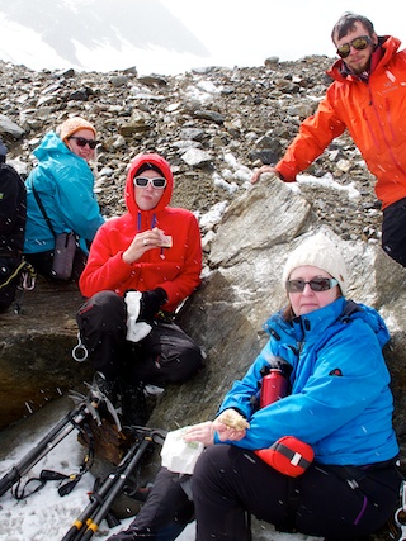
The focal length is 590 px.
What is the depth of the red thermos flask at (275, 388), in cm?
402.3
